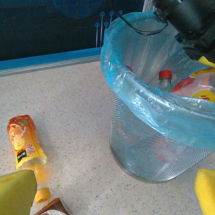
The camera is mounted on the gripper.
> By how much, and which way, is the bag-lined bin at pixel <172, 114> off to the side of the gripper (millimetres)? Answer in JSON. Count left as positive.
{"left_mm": -66}
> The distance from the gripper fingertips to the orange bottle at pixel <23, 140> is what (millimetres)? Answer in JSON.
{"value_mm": 358}
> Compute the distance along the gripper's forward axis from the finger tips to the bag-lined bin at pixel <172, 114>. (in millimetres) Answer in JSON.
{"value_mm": 114}
